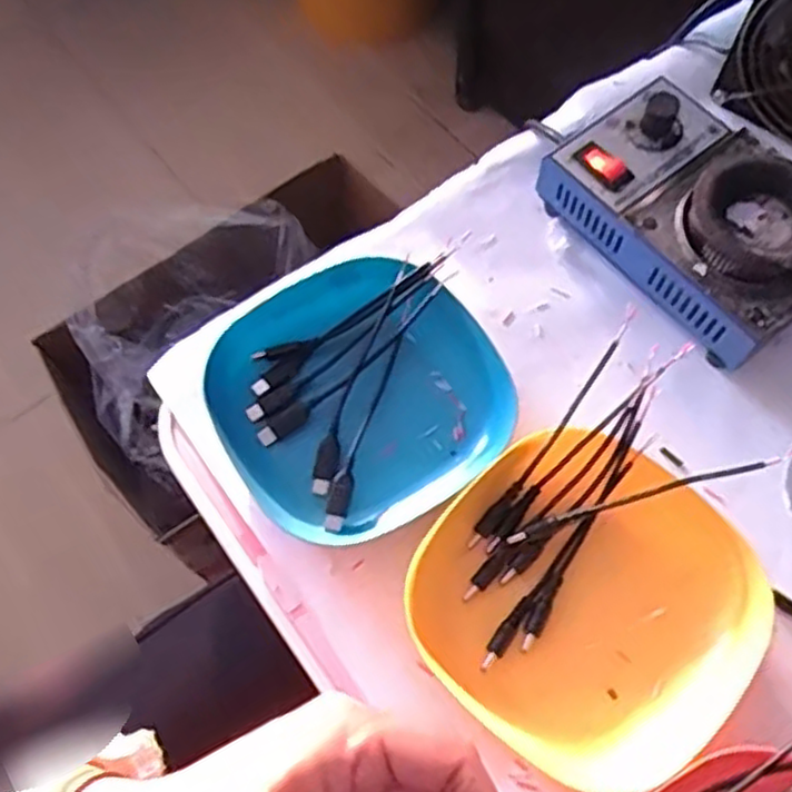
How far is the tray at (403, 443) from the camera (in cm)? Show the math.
Opposite edges: (236, 472), (479, 325)
Physical span ≈ 14.8 cm
Span in the image = √((479 - 236)² + (472 - 325)²) = 284 px
Focal length ≈ 800 px
Depth = focal length · physical span / span in the image = 800 · 14.8 / 284 = 41.7 cm
